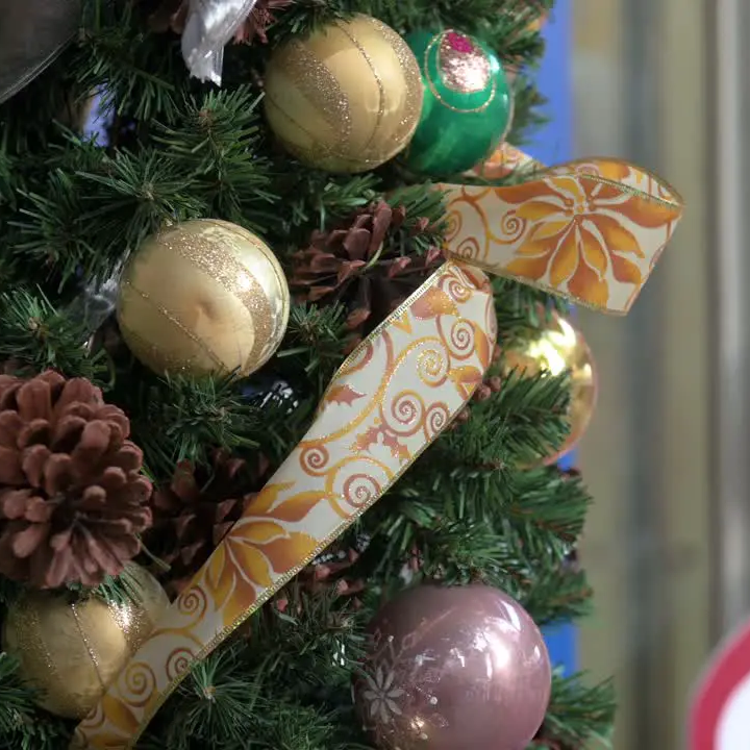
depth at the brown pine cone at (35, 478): 27 inches
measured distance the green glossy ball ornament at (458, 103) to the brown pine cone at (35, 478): 11 inches
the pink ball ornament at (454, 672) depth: 31 inches
